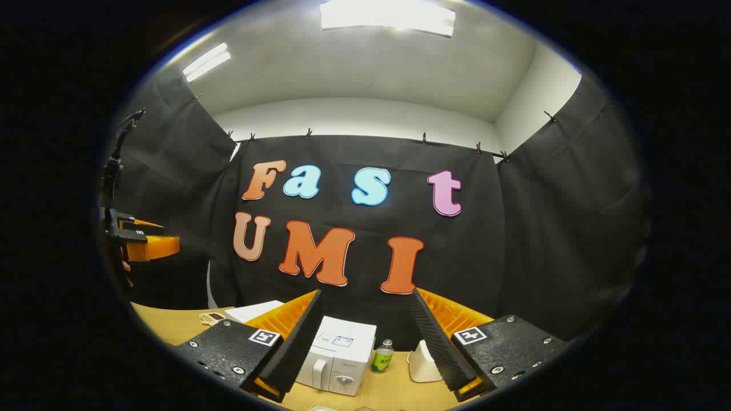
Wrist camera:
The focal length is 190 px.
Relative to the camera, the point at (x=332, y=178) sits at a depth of 0.907 m.
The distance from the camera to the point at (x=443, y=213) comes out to 0.798 m.
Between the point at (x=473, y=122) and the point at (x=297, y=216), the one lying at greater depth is the point at (x=473, y=122).
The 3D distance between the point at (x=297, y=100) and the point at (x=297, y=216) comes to 2.285 m.
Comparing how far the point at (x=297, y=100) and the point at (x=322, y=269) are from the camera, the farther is the point at (x=297, y=100).
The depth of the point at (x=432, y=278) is 0.701 m.
